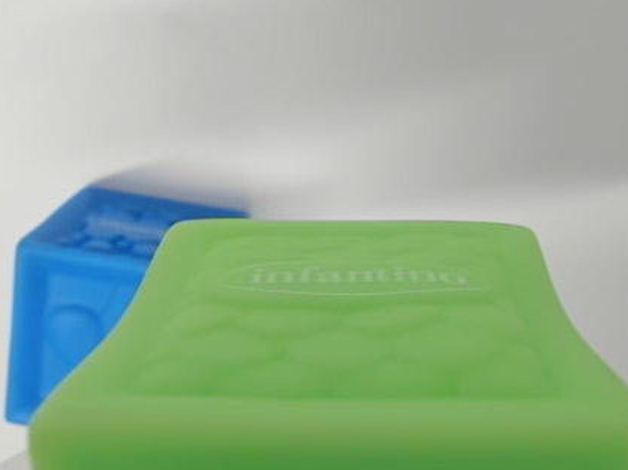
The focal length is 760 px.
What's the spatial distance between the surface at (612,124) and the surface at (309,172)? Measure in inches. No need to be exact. 4 in
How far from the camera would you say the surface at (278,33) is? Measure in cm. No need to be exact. 23 cm
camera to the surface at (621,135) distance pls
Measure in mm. 231 mm
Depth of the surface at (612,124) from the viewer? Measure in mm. 230 mm
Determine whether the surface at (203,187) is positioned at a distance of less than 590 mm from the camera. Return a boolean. True
